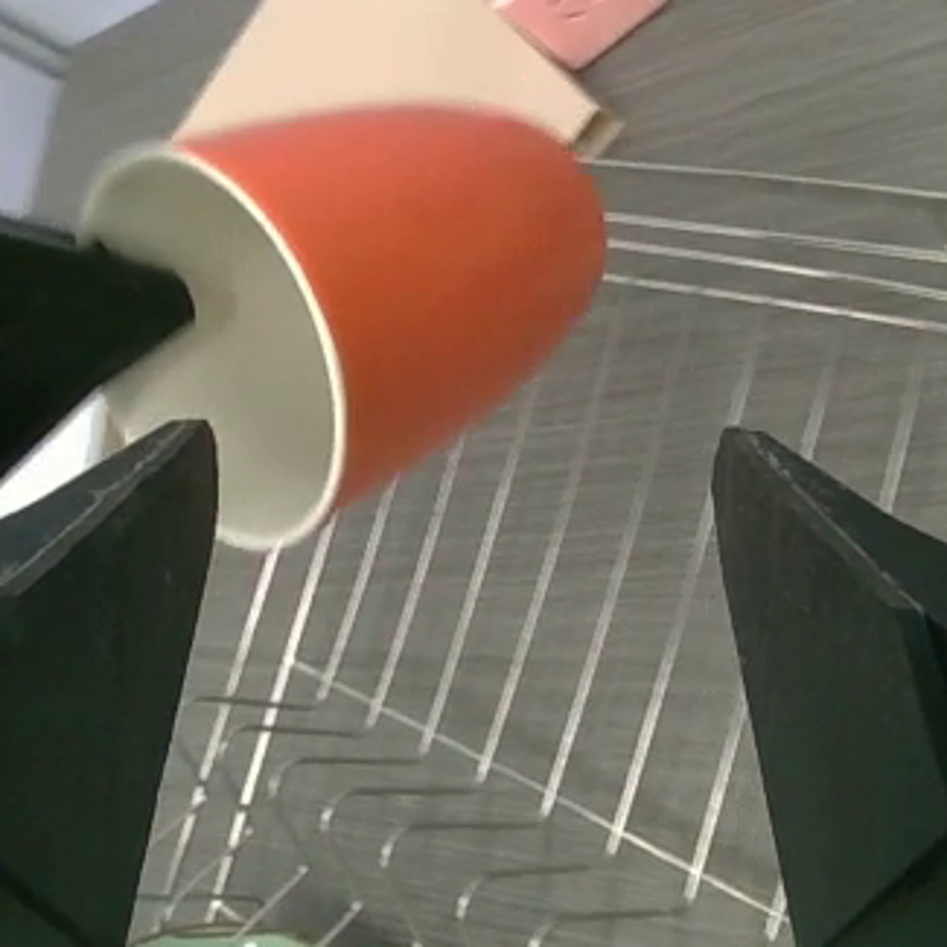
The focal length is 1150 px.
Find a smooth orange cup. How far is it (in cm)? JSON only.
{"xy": [388, 263], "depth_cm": 20.5}
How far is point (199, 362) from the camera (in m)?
0.253
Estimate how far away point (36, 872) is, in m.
0.088
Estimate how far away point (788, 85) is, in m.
0.470
